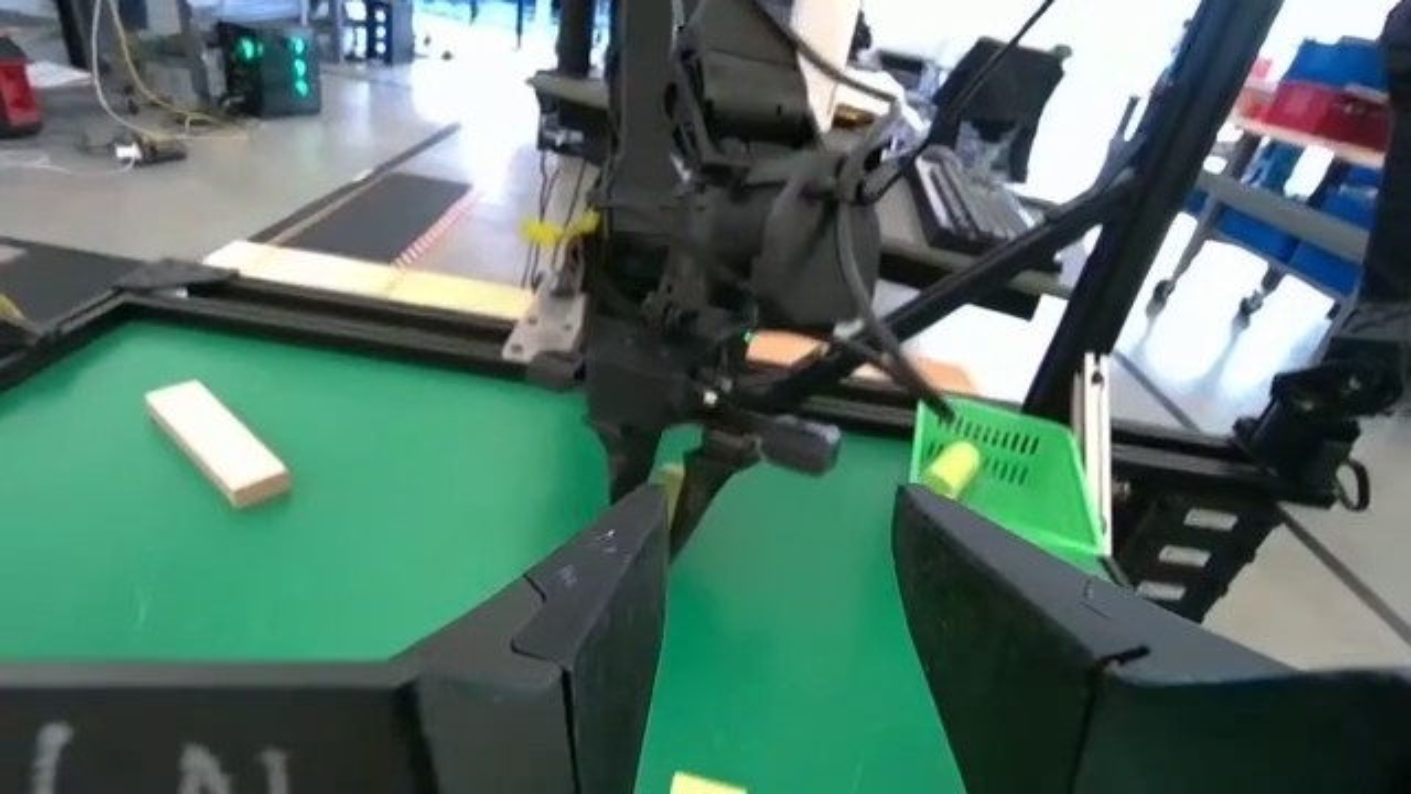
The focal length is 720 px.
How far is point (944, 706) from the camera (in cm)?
8.8
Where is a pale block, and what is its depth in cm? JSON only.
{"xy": [212, 437], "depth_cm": 41.7}
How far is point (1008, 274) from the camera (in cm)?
51.1
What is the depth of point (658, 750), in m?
0.316
